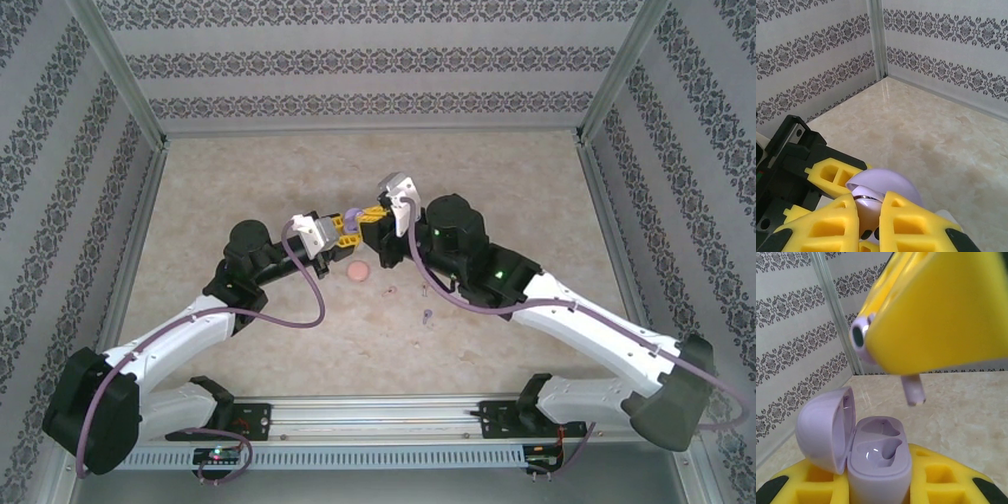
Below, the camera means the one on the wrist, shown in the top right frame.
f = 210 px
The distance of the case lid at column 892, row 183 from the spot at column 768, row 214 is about eight centimetres.
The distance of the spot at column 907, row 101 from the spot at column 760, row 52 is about forty-six centimetres.
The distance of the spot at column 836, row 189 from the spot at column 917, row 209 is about seven centimetres.
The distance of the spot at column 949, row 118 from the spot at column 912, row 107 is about twelve centimetres.
